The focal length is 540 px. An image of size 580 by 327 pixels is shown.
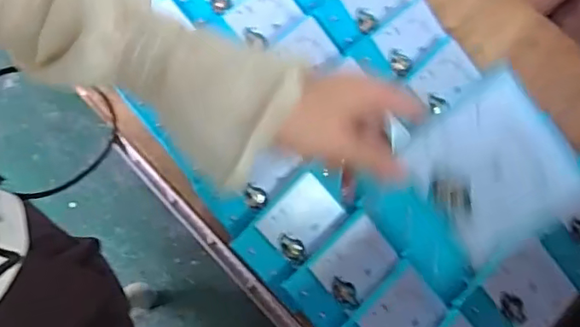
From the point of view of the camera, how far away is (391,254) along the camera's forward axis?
55.9 cm

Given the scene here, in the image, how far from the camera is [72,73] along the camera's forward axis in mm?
320

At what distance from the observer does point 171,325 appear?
92.6cm

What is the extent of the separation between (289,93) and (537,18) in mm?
530

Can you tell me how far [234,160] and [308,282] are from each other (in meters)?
0.25

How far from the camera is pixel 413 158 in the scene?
0.36m

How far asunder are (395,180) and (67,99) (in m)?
0.85

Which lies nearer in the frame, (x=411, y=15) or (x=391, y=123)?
(x=391, y=123)

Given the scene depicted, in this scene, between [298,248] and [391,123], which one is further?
[298,248]

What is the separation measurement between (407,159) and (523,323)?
0.973 feet

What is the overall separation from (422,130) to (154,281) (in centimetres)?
70.8

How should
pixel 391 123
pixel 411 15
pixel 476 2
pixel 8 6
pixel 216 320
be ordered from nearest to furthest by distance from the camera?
pixel 8 6, pixel 391 123, pixel 411 15, pixel 476 2, pixel 216 320

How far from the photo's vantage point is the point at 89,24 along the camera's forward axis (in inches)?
11.86

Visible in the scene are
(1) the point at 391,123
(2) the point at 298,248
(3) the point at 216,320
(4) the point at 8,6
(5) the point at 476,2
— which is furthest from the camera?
(3) the point at 216,320

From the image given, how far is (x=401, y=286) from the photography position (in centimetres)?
53.7

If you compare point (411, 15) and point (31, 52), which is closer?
point (31, 52)

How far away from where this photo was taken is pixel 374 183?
1.196 ft

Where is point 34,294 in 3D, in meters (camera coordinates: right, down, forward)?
(-0.175, 0.090, 0.351)

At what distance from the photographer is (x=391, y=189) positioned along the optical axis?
36.4 cm

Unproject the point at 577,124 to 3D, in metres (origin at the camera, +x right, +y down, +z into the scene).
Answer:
(0.338, -0.046, 0.698)

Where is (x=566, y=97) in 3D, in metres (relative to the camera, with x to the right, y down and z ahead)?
(0.328, -0.078, 0.701)

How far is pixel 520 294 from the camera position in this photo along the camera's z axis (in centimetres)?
56.7

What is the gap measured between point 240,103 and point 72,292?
7.51 inches
